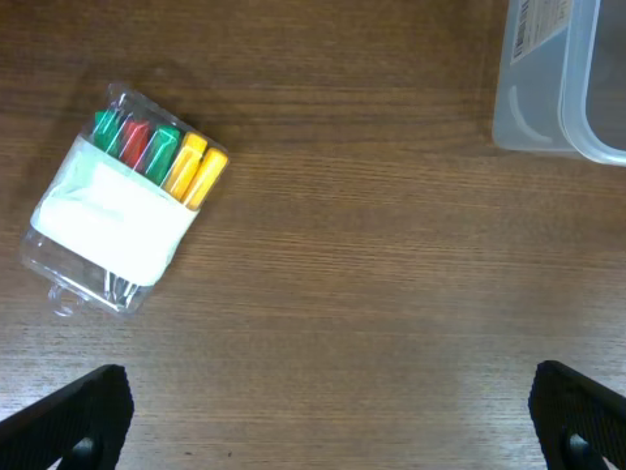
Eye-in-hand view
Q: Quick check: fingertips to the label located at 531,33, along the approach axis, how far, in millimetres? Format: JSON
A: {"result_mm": 163}
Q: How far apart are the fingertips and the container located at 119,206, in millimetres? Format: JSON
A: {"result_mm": 169}
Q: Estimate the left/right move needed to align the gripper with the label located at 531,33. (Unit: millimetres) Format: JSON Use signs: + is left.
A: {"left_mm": -99}
